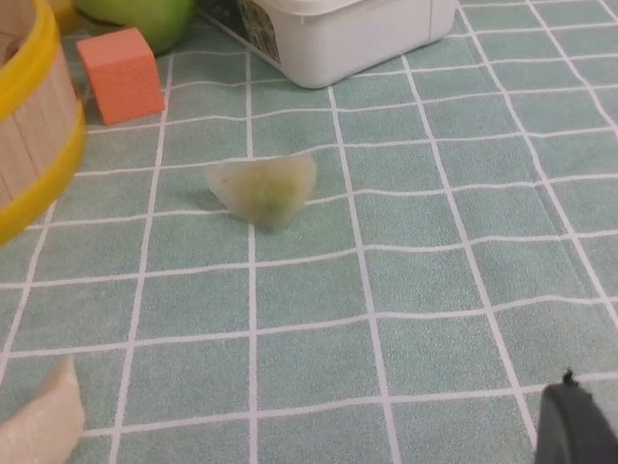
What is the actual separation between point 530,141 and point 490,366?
15.1cm

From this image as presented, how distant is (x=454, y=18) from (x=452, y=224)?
20.6 cm

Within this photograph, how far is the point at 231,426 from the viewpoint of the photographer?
0.838ft

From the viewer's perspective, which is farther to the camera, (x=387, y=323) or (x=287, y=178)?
(x=287, y=178)

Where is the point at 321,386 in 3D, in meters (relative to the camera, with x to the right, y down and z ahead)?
(0.005, 0.057, 0.266)

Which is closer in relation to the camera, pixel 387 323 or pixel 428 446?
pixel 428 446

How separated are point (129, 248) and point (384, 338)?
126 millimetres

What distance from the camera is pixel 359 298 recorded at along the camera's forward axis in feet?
0.979

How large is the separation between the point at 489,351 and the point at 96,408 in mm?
148

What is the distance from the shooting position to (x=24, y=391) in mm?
273

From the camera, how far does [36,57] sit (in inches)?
13.13

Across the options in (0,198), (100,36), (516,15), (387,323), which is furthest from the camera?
(516,15)

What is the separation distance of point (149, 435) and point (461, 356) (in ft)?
0.387

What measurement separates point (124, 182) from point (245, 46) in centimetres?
14.1

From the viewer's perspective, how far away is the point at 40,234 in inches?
13.50

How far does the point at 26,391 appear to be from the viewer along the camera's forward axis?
0.273m

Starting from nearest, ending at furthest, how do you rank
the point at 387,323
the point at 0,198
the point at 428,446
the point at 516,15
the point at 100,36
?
1. the point at 428,446
2. the point at 387,323
3. the point at 0,198
4. the point at 100,36
5. the point at 516,15

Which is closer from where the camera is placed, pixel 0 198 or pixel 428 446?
pixel 428 446

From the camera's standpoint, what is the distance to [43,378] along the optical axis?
0.911 feet

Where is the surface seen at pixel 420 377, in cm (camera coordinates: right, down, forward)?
(4.1, 5.4, 26.6)

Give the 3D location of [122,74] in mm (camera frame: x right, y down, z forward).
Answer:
(-99, -84, 394)

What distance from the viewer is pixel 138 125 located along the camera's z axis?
1.340ft

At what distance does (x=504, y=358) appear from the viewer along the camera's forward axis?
27.1 centimetres
